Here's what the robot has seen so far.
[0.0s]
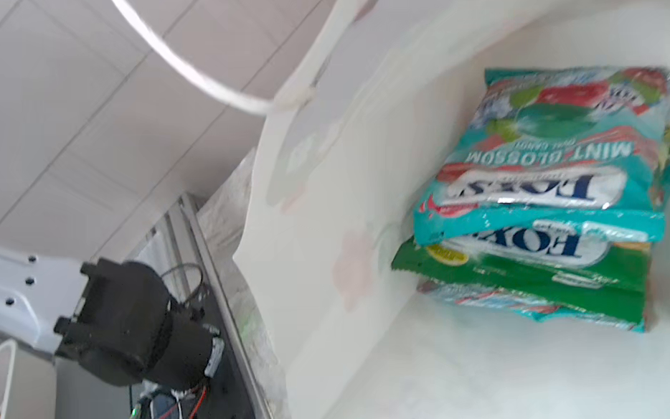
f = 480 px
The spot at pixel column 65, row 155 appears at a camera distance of 697 millimeters.
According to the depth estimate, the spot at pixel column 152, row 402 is 526 millimeters from the camera.
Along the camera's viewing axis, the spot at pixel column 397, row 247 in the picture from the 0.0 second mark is 307 millimeters out.
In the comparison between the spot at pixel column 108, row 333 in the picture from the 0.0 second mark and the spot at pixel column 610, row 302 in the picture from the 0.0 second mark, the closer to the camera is the spot at pixel column 610, row 302 in the picture from the 0.0 second mark.
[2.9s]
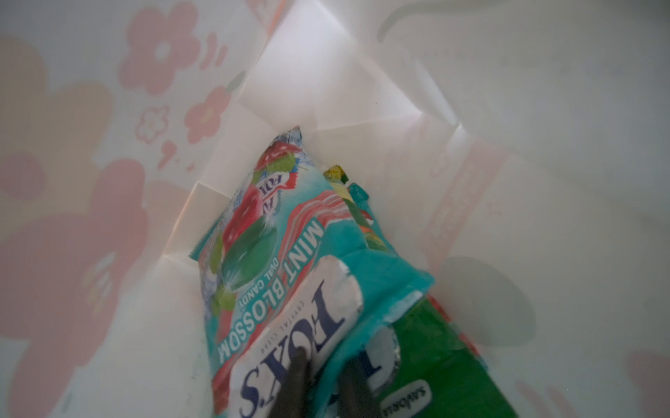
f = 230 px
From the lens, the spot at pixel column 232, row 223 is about 159 millimeters away.
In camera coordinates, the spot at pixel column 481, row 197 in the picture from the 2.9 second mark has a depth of 146 millimeters.
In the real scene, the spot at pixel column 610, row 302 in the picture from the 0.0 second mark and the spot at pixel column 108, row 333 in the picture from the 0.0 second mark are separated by 385 millimeters, point to point.
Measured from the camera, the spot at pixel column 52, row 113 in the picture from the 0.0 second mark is 669 millimeters away.
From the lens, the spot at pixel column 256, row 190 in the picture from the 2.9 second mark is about 152 millimeters away.
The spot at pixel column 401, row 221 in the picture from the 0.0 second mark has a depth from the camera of 307 millimeters.
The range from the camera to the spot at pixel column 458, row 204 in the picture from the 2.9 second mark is 154 millimeters.
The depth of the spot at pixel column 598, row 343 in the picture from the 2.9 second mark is 113 millimeters.
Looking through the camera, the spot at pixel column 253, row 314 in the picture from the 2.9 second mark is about 120 millimeters away.
